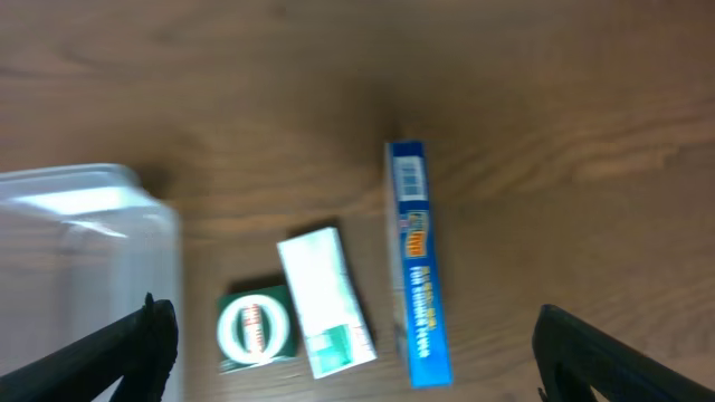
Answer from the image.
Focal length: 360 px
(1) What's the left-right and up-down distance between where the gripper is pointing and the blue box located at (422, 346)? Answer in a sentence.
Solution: The sideways and vertical offset from the gripper's axis to the blue box is 4.4cm to the right and 11.4cm down.
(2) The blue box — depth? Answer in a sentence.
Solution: The camera sees the blue box at a depth of 23.5cm.
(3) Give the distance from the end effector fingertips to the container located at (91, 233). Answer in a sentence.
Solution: From the fingertips, the distance to the container located at (91, 233) comes to 36.4cm.
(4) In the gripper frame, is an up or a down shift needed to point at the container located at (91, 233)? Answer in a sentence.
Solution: In the tool frame, the vertical direction toward the container located at (91, 233) is down.
